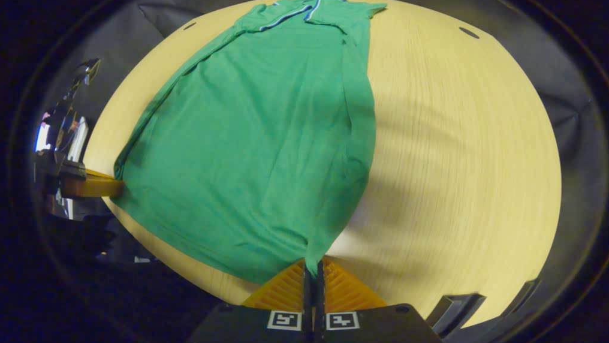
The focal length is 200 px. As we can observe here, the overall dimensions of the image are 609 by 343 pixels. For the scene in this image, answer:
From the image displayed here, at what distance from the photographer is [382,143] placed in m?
0.145

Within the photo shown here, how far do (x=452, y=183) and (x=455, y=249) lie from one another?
2.51 inches

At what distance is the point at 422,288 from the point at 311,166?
0.148 metres

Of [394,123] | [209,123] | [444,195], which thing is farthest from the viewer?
[209,123]

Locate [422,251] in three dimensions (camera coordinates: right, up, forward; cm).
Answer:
(9.0, -6.9, 11.5)

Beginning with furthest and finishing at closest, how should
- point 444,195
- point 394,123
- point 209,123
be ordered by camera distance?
point 209,123, point 394,123, point 444,195

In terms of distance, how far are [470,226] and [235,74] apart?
0.985 ft

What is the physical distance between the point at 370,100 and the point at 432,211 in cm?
12.0

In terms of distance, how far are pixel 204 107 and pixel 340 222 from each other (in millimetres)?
189

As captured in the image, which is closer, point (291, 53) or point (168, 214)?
point (168, 214)

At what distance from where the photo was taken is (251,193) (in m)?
0.148

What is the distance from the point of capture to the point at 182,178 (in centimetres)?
16.1

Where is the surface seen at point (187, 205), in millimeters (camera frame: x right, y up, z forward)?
(-111, -35, 154)

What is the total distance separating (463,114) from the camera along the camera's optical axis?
0.138 metres

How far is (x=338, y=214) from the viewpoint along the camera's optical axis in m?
0.132

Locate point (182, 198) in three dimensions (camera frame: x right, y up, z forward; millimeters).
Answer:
(-118, -28, 156)

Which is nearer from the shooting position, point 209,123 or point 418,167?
point 418,167

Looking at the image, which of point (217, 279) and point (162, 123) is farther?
point (162, 123)

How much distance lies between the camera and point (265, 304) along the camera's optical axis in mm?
73

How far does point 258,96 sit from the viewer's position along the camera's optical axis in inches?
6.81

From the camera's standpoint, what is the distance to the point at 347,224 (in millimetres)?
132

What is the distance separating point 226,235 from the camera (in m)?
0.143

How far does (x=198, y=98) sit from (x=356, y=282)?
252 millimetres
